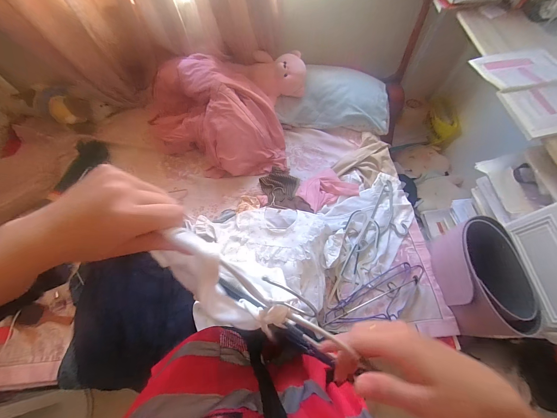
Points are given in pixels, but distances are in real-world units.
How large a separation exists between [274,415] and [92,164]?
1.398 metres

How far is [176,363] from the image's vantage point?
1.203 ft

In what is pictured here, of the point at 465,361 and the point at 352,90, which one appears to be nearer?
the point at 465,361

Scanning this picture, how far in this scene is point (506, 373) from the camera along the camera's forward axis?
2.886 ft

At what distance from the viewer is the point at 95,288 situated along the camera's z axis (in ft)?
3.005

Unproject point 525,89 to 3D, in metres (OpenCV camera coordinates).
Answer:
(0.825, -0.399, 0.785)

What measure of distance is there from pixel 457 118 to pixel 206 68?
1402mm

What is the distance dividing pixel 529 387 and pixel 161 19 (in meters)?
2.012

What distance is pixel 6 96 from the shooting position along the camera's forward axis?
1.248m

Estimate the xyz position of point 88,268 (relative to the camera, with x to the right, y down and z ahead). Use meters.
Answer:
(-0.757, 0.235, 0.936)

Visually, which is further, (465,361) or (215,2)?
(215,2)

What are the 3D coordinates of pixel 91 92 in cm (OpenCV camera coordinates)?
(-93.6, -58.2, 117.3)

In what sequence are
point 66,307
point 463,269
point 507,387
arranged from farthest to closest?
point 66,307 > point 463,269 > point 507,387

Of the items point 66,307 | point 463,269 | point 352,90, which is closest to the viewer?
point 463,269

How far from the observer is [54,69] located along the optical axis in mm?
1085

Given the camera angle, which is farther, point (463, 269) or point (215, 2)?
point (215, 2)

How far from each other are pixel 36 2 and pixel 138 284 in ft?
3.756

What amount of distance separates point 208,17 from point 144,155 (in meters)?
0.718

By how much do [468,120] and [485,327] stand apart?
3.581 ft

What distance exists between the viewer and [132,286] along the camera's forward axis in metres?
0.868

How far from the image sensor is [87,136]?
1.240 metres

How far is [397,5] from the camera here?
1.057m

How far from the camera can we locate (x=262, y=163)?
3.875 ft
